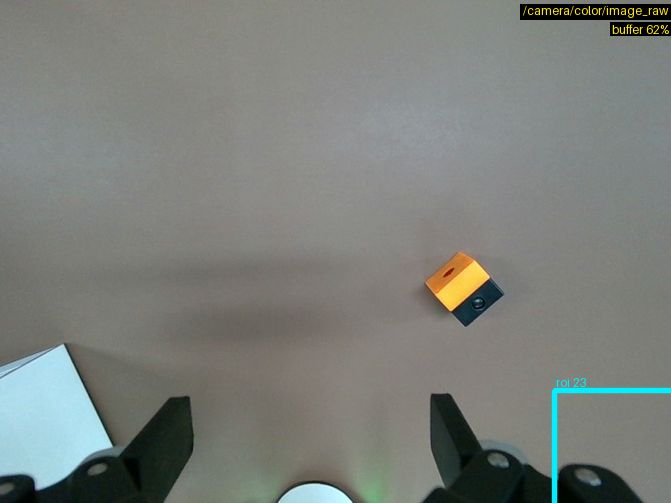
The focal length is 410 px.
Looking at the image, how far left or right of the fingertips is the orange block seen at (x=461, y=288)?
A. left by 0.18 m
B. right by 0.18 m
B
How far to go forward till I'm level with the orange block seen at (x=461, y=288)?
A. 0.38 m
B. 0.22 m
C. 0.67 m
A
